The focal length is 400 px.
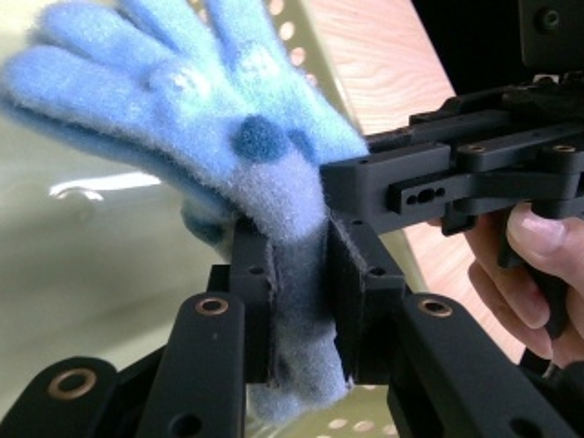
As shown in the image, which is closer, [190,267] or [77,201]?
[77,201]

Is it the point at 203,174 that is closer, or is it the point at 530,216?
the point at 203,174

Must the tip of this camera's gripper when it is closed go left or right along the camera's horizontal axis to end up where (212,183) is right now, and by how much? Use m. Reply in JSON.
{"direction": "left", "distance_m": 0.019}

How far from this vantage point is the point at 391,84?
46.1cm

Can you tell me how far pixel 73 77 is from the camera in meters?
0.076

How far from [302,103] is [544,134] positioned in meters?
0.083

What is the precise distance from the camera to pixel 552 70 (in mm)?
164

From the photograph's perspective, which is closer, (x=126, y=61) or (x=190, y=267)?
(x=126, y=61)

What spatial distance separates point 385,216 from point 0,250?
13.9cm

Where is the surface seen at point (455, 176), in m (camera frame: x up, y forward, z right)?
(0.013, 0.122, 0.049)

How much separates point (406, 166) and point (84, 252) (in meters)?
0.134

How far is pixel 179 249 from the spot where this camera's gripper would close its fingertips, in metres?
0.101

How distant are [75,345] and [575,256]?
0.183 metres

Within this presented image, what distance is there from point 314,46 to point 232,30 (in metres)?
0.108

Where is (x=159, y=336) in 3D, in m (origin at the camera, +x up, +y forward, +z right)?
(-0.054, 0.177, -0.060)

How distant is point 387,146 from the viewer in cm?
13.7

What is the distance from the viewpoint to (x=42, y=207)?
0.513 ft

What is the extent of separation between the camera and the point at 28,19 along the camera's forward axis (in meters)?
0.175

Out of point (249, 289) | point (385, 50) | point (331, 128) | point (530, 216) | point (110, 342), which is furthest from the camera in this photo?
point (385, 50)

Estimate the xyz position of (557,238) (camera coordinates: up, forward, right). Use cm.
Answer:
(-0.6, 13.2, 8.5)

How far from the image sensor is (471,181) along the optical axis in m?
0.123

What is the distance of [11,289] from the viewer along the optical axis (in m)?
0.140

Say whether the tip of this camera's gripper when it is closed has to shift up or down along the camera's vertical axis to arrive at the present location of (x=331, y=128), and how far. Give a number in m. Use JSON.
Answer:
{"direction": "up", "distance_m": 0.031}

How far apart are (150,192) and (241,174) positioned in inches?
4.91

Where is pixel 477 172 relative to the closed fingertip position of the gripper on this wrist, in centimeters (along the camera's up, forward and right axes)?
(2.1, 0.8, 5.4)

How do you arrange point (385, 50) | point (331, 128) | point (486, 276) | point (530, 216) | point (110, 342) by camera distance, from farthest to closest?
point (385, 50) → point (486, 276) → point (110, 342) → point (530, 216) → point (331, 128)

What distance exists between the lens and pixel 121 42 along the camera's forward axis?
8.4 centimetres
